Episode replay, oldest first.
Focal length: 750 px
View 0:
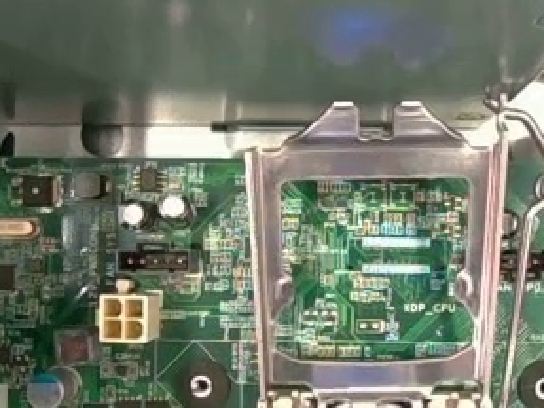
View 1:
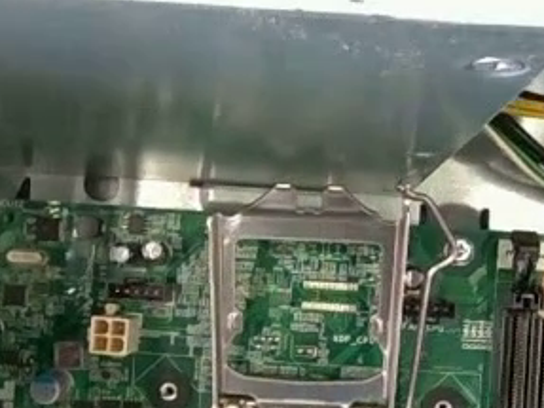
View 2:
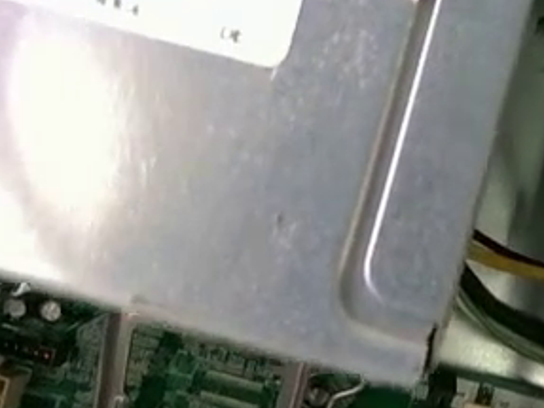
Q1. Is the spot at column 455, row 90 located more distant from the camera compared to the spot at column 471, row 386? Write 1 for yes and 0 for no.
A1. 0

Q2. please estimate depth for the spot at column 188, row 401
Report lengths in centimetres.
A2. 19.3 centimeters

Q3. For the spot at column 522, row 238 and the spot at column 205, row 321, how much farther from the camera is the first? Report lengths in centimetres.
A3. 14.9 centimeters

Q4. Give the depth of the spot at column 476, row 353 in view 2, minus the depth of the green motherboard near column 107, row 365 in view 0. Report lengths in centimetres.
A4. 3.2 centimeters

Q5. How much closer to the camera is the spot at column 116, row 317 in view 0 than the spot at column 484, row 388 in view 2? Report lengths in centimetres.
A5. 3.3 centimeters

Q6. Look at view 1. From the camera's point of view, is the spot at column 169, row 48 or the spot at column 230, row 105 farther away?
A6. The spot at column 230, row 105

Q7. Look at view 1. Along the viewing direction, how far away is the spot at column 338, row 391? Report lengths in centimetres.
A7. 19.6 centimeters

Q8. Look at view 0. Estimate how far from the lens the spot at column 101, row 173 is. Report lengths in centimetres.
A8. 16.8 centimeters

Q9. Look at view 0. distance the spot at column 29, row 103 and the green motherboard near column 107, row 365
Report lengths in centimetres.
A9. 5.7 centimeters

